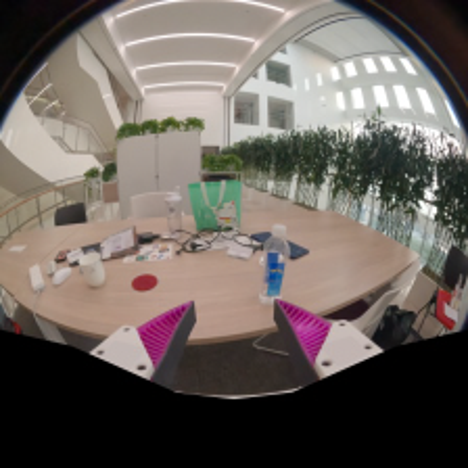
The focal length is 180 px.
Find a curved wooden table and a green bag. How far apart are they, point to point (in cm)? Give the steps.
Curved wooden table: at (209, 303), depth: about 44.6 cm
Green bag: at (216, 205), depth: about 90.7 cm
Gap in the image plane: about 32.2 cm
Depth gap = 90.7 - 44.6 = 46.1 cm
Distance = sqrt(gap in the image plane^2 + depth gap^2) = sqrt(32.2^2 + 46.1^2) = 56.2 cm
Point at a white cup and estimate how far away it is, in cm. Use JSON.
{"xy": [92, 272], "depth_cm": 41.5}
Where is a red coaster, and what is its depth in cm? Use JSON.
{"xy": [145, 281], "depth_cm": 51.5}
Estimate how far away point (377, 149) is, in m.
1.553
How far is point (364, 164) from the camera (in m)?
1.861
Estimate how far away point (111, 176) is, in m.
2.713
